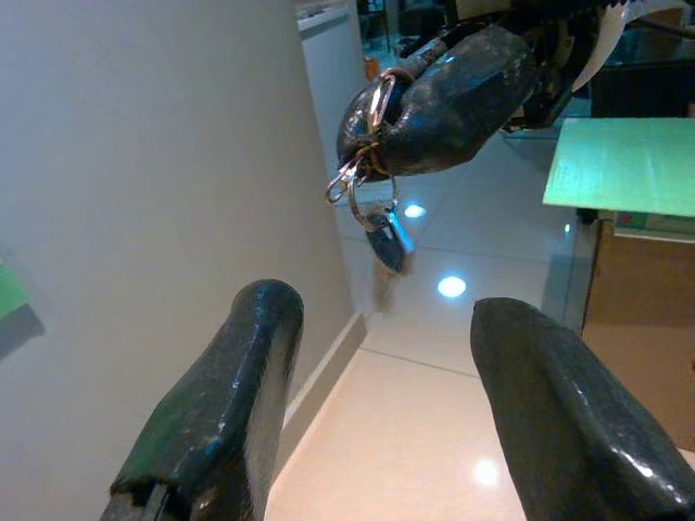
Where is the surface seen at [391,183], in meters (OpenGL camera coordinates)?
(0.012, 0.022, -0.124)

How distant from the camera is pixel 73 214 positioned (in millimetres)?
518

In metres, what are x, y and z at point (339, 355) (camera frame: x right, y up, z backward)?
(-0.026, -0.231, -1.081)

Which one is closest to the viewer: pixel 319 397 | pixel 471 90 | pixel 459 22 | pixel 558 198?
pixel 471 90

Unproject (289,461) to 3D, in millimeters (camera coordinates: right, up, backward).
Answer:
(-133, -440, -961)

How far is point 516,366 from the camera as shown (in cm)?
8.2

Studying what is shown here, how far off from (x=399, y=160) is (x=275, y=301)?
0.051m

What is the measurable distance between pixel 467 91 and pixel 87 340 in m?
0.585

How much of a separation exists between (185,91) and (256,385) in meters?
0.672

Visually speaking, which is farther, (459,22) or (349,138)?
(459,22)

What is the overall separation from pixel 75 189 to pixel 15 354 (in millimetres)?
196

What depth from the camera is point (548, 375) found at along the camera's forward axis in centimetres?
6.9

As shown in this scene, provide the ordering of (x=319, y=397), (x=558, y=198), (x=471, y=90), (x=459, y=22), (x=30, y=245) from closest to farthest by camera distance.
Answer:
(x=471, y=90)
(x=459, y=22)
(x=30, y=245)
(x=558, y=198)
(x=319, y=397)

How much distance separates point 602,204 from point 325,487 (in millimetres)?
765

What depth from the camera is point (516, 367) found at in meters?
0.081

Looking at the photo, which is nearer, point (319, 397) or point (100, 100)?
point (100, 100)

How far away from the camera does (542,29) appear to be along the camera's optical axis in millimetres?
135

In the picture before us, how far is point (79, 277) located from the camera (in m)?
0.532

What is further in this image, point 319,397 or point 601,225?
point 319,397

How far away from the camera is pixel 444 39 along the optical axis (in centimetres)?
13.7

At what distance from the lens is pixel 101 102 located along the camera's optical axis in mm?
530

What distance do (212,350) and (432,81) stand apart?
84mm

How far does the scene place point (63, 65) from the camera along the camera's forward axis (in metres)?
0.488
